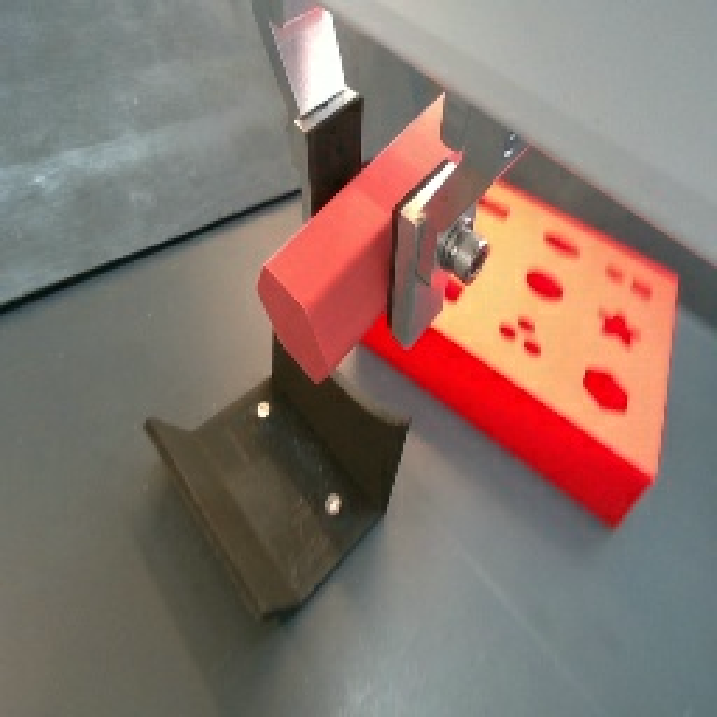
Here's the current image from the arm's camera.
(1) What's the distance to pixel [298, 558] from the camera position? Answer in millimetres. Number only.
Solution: 265
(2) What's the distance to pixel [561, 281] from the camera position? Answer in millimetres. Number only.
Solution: 400
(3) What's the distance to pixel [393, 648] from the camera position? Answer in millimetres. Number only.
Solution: 251
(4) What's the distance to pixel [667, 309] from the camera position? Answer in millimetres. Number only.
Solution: 400
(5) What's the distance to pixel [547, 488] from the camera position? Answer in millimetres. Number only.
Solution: 331
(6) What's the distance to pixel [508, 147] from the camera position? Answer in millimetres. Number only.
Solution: 98
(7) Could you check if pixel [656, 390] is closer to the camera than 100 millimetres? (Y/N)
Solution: N.
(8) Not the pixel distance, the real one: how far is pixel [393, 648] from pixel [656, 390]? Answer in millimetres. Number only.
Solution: 250
